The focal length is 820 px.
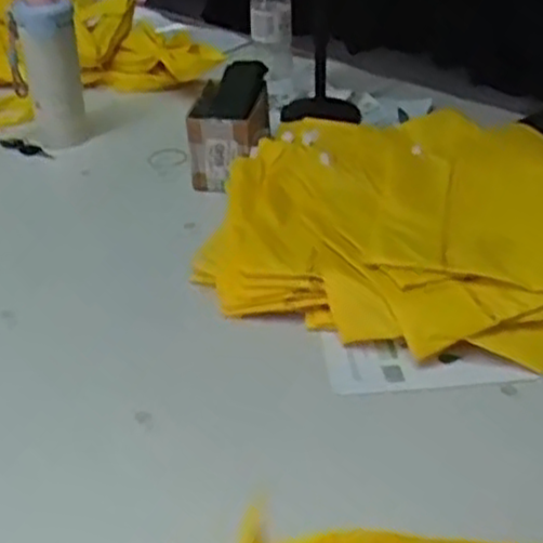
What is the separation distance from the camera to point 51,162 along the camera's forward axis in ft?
3.759

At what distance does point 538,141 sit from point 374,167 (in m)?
0.207

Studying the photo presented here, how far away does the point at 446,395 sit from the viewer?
757mm

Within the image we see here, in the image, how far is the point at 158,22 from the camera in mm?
1742

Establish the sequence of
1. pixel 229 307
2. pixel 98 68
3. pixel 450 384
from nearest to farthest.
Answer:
pixel 450 384, pixel 229 307, pixel 98 68

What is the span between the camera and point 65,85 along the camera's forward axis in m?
1.167

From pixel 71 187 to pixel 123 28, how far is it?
490mm

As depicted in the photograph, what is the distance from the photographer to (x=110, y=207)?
1.034m

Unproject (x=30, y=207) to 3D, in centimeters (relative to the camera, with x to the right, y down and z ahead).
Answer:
(-30.3, -8.2, 104.4)

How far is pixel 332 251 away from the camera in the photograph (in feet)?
2.855

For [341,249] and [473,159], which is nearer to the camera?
[341,249]

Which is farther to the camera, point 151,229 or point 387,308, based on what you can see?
point 151,229

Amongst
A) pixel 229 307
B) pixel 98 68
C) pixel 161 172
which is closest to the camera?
pixel 229 307

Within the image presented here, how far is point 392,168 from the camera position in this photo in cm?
99.8

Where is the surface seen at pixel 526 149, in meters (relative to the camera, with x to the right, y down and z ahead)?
(0.315, -0.150, 0.993)

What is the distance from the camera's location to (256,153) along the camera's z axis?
1027 mm

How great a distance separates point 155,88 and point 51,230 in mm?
454

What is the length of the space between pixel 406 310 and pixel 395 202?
21.1cm

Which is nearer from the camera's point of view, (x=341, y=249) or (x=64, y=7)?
(x=341, y=249)

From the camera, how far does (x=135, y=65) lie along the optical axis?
1402 mm

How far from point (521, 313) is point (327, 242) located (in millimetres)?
223

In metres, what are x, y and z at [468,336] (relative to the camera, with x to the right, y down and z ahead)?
(0.186, 0.062, 0.767)

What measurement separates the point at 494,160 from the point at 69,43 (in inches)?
23.99
